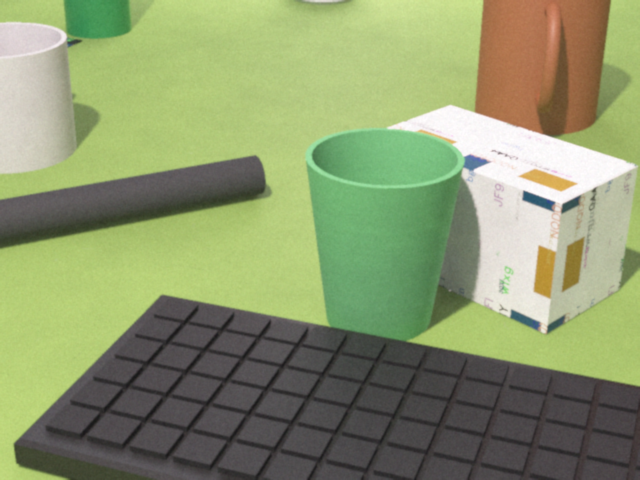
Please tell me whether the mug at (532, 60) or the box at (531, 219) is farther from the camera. Depth comparison of the mug at (532, 60) and the box at (531, 219): the farther is the mug.
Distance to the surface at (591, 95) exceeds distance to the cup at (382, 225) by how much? The difference in camera distance, the surface at (591, 95) minus the cup at (382, 225), is 0.297 m.
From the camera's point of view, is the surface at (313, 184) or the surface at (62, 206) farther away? Comparing the surface at (62, 206) with the surface at (313, 184), the object at greater depth is the surface at (62, 206).
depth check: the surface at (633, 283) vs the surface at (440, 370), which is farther Looking at the surface at (633, 283) and the surface at (440, 370), the one further back is the surface at (633, 283).
